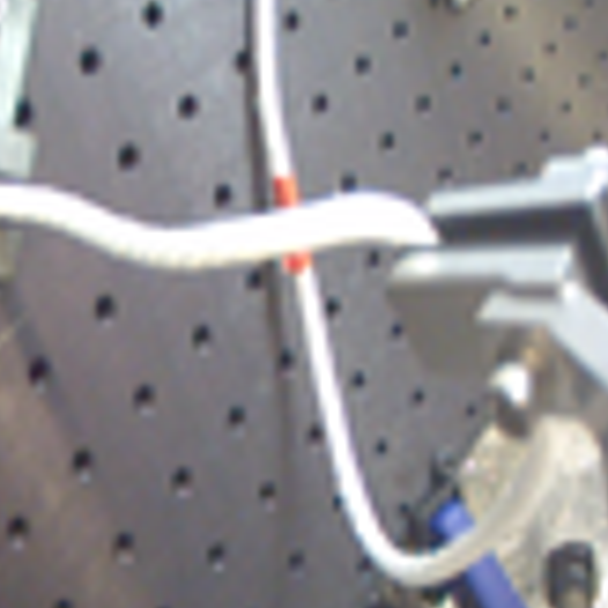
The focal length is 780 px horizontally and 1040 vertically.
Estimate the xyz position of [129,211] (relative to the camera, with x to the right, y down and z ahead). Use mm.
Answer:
(-52, -21, 229)

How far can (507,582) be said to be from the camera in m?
0.302

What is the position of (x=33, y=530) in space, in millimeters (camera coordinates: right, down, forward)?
(-77, 49, 211)

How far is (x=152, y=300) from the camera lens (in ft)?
0.769

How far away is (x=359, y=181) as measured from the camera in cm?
28.8

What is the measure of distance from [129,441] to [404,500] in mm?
125

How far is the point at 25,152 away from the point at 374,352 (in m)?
0.155

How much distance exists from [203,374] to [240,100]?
6.9cm

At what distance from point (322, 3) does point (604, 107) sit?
8.18 inches

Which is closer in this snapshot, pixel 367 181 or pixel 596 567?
pixel 367 181

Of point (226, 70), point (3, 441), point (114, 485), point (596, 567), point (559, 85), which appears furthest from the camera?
point (596, 567)

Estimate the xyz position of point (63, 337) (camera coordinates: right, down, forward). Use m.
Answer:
(-0.069, 0.007, 0.216)

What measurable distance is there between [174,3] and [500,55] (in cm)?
17.0

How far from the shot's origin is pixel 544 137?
14.63 inches

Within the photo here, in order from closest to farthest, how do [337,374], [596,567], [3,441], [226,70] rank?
[3,441] < [226,70] < [337,374] < [596,567]

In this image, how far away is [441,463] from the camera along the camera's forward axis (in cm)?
31.9

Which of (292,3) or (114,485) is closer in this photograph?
(114,485)

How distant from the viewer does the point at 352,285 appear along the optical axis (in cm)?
28.7

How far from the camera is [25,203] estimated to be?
0.561 ft

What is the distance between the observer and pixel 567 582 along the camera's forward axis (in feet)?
2.035

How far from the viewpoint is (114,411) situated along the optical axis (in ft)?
0.746

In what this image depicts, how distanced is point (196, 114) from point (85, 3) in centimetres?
4.6

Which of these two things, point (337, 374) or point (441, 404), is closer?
point (337, 374)
